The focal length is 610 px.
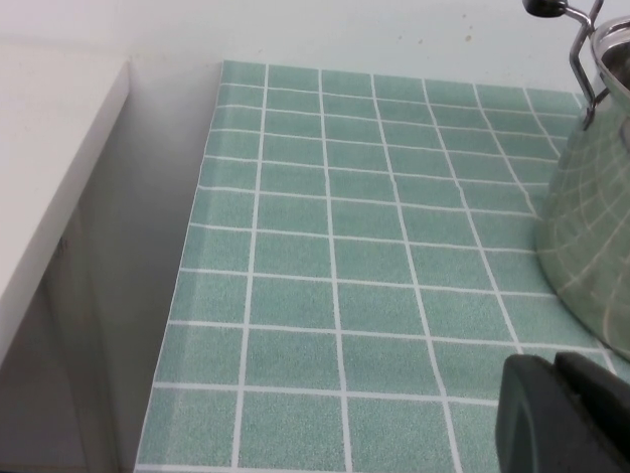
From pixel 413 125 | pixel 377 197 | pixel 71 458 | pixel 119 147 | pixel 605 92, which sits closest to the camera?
pixel 605 92

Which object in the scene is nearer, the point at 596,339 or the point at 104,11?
the point at 596,339

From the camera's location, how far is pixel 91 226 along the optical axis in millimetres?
693

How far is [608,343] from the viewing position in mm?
336

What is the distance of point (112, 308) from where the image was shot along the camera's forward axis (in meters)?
0.78

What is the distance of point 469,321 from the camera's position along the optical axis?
0.34 m

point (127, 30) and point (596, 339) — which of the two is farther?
point (127, 30)

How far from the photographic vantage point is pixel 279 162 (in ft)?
1.49

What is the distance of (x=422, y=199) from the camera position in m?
0.43

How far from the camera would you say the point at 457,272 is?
373 millimetres

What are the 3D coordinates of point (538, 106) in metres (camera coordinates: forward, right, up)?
(0.568, 0.206, 0.120)

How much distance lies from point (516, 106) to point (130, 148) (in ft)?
1.25

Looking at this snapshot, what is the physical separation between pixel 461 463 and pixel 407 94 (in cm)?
37.4

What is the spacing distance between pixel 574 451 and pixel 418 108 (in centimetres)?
49.1

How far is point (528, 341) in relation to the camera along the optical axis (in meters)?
0.33

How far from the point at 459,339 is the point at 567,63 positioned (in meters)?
0.38

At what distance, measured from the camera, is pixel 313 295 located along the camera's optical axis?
0.34 meters

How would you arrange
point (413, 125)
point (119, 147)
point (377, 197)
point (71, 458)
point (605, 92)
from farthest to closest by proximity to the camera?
1. point (71, 458)
2. point (119, 147)
3. point (413, 125)
4. point (377, 197)
5. point (605, 92)

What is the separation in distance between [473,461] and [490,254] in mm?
155

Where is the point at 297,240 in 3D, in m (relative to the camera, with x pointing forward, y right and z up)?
(0.383, -0.011, -0.002)

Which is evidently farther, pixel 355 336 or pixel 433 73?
pixel 433 73

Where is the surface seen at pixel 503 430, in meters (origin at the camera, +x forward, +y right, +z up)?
(0.110, 0.034, -0.035)

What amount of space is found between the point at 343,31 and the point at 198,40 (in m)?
0.13
